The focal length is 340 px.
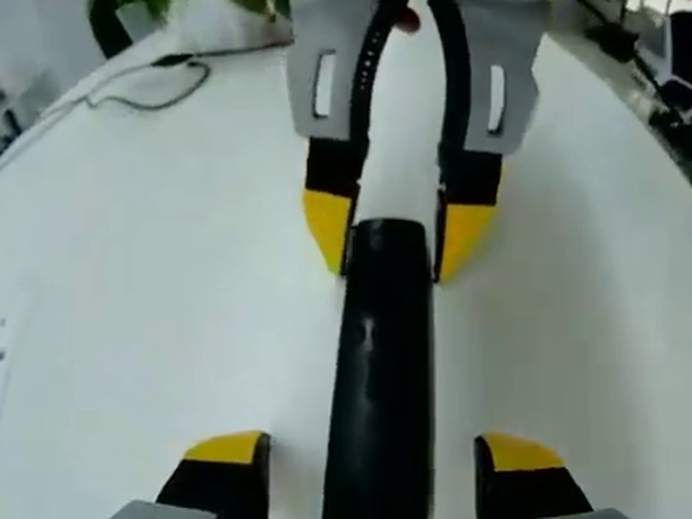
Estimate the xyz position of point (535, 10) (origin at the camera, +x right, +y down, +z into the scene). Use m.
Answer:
(0.064, -0.088, 0.082)

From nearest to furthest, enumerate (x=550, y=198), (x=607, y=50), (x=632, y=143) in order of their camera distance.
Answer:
(x=550, y=198) → (x=632, y=143) → (x=607, y=50)

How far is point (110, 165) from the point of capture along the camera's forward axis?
0.921 feet

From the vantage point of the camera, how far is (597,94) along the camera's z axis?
317 millimetres

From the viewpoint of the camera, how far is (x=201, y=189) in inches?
9.17

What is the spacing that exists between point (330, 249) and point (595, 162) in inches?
9.63

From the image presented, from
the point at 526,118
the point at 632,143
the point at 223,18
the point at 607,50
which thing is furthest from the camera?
the point at 607,50

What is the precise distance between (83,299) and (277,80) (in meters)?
0.301

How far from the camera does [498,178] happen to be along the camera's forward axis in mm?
122

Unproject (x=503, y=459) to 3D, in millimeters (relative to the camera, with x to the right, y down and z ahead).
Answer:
(43, 57, 77)

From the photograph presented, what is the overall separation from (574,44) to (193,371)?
14.462 feet

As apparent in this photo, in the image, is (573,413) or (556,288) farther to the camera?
(556,288)

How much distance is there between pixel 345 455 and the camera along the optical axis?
0.371 feet

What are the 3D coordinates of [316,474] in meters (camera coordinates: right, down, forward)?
(-0.014, 0.087, 0.119)

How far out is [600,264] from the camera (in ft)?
0.544

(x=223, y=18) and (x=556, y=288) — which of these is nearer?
(x=556, y=288)

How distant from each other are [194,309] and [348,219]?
9.8 centimetres

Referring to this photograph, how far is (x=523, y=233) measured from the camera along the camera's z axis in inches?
7.30

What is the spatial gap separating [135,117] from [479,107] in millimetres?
418

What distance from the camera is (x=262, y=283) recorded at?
17.8 centimetres

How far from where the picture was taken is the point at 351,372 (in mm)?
133

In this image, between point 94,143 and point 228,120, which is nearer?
point 228,120

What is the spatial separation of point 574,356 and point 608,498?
7.6cm
